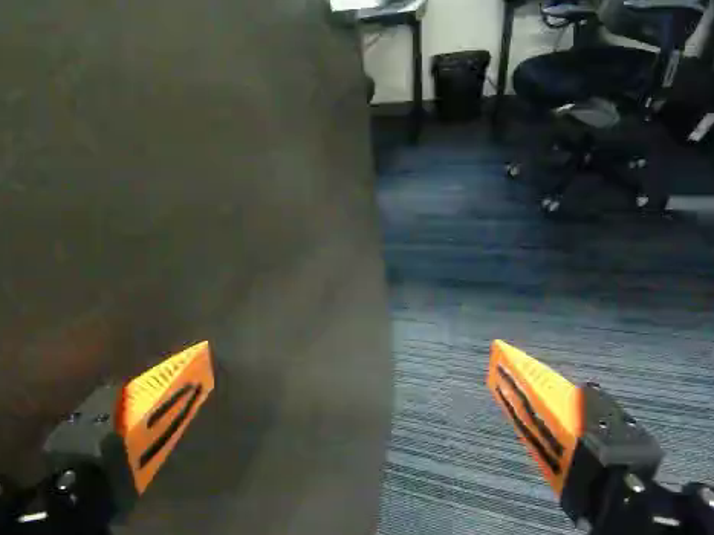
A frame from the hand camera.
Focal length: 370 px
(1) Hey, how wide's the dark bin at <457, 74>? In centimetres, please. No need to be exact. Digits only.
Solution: 32
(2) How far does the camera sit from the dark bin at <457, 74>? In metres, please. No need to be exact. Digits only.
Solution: 2.40
